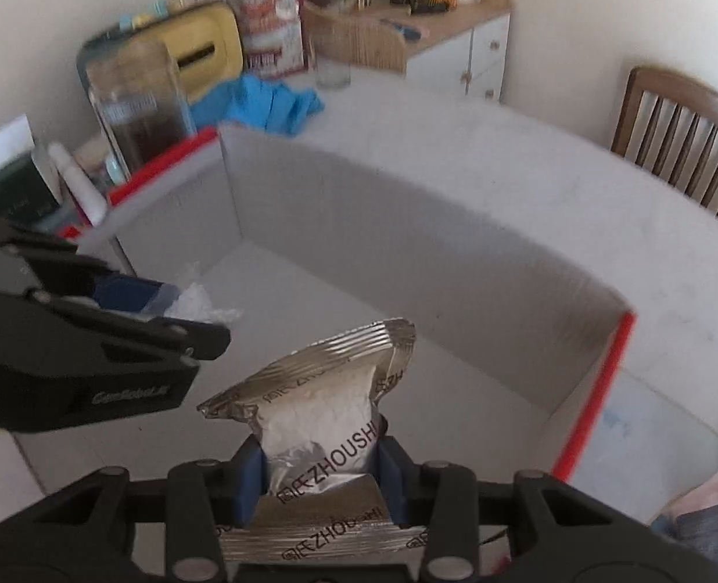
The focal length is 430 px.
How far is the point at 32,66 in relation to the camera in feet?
1.364

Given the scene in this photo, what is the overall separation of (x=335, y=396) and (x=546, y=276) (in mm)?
117

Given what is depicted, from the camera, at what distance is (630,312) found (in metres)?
0.164

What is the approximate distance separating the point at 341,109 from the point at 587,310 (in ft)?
1.364

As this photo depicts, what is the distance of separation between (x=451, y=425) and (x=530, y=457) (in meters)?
0.051

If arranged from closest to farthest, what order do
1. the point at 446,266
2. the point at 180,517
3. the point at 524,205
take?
the point at 180,517, the point at 446,266, the point at 524,205

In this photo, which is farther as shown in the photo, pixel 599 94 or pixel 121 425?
pixel 599 94

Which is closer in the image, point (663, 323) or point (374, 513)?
point (374, 513)

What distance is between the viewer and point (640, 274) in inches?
12.89

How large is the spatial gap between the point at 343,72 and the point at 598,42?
0.759 metres

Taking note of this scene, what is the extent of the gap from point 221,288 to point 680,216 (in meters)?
0.481

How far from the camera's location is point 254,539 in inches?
4.91

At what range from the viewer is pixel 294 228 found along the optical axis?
298 millimetres

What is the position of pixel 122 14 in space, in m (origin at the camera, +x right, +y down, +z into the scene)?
(-0.344, -0.441, 0.488)

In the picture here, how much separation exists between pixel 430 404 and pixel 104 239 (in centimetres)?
22.6

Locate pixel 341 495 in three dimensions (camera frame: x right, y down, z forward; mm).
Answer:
(-5, 63, 123)

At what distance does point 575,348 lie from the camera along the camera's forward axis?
199 mm

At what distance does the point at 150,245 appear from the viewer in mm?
268

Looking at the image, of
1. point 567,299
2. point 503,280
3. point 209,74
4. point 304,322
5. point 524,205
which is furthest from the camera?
point 209,74

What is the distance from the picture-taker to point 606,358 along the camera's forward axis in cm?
15.5

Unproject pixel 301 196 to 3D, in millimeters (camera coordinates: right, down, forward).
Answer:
(-36, -62, 273)

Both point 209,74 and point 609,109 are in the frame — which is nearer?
point 209,74

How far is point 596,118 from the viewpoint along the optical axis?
0.963 metres
